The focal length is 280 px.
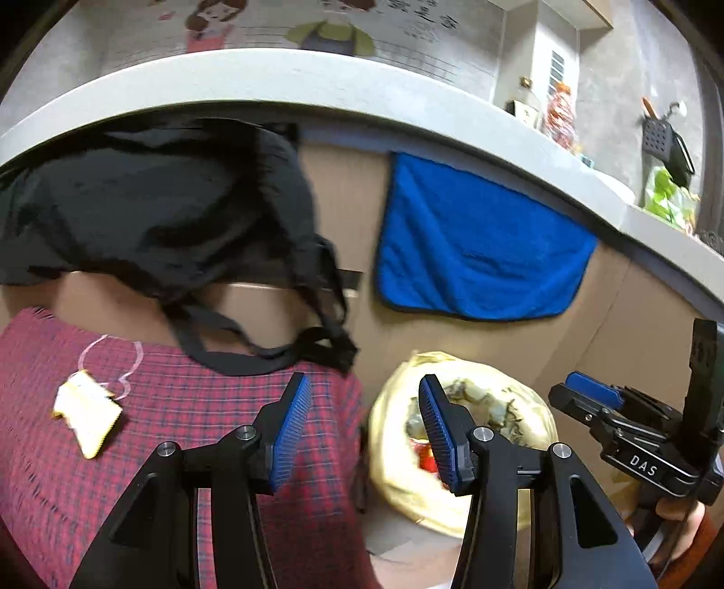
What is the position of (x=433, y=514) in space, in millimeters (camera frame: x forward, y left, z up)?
(201, -66, -193)

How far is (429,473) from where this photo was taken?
8.97 inches

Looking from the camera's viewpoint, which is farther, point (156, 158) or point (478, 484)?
point (156, 158)

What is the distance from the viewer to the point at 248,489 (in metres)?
0.05

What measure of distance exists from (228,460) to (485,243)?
0.31 meters

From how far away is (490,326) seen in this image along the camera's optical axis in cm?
37.4

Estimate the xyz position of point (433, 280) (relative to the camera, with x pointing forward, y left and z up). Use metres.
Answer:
(0.304, -0.078, 0.029)

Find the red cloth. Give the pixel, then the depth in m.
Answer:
(180, 408), 0.232 m

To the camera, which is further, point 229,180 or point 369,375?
point 369,375

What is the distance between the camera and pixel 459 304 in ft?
1.07

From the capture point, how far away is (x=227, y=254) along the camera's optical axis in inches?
9.82

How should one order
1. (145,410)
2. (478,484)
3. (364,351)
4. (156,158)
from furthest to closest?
1. (364,351)
2. (145,410)
3. (156,158)
4. (478,484)

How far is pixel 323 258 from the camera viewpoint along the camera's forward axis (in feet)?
0.85

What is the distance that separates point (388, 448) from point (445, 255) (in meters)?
0.21

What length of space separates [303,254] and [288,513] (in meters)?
0.21

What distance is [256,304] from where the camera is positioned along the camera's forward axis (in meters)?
0.30

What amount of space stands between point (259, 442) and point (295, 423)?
0.02 metres

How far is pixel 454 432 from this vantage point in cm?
7.8
